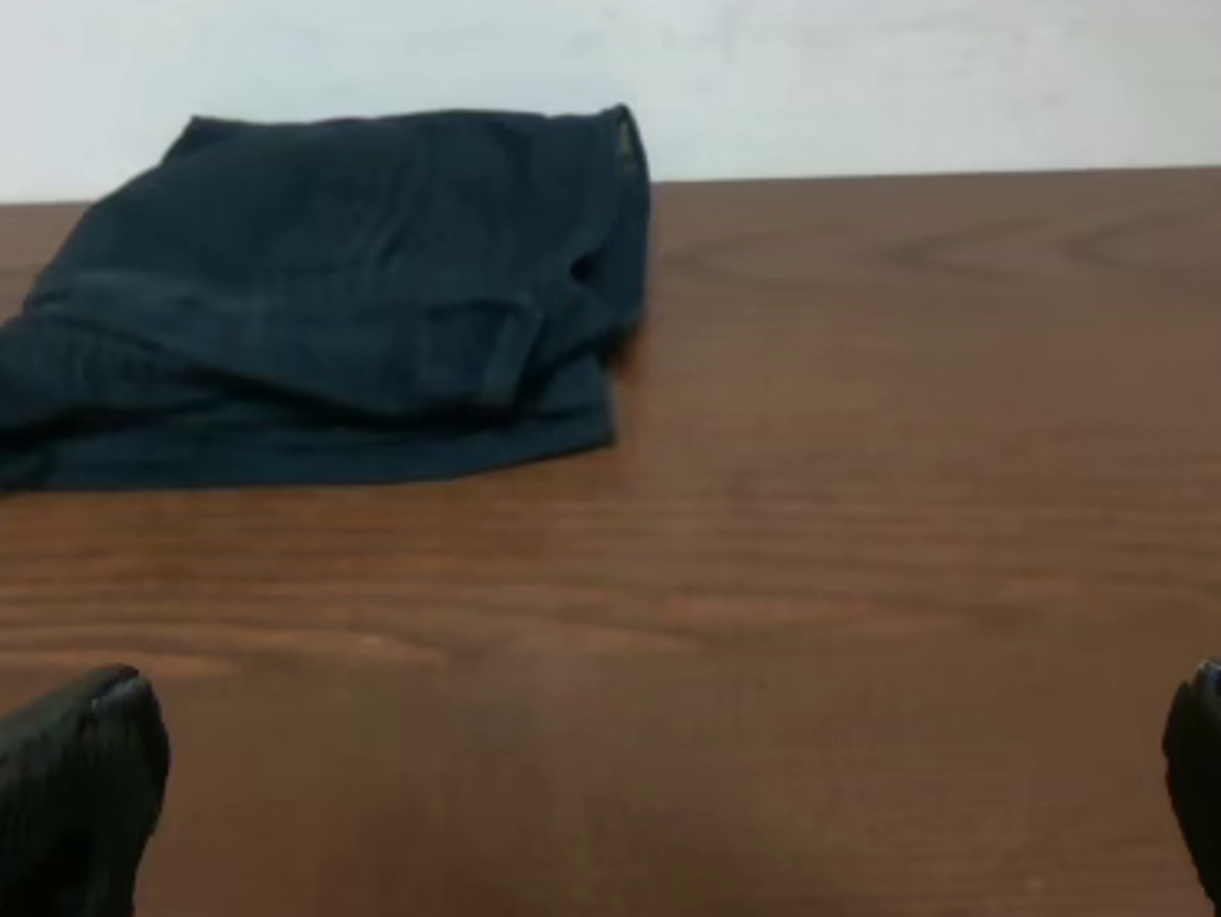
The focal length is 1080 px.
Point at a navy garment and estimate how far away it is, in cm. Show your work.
Location: (328, 311)
Opposite edges: (25, 305), (642, 293)
Size in the image = sqrt((642 - 25)**2 + (305 - 293)**2) = 617 px
True size ~ 23.5 cm
Depth = focal length * true size / size in the image = 1080 * 23.5 / 617 = 41.1 cm
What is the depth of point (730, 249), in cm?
54.1
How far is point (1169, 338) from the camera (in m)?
0.472
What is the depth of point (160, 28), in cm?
54.9
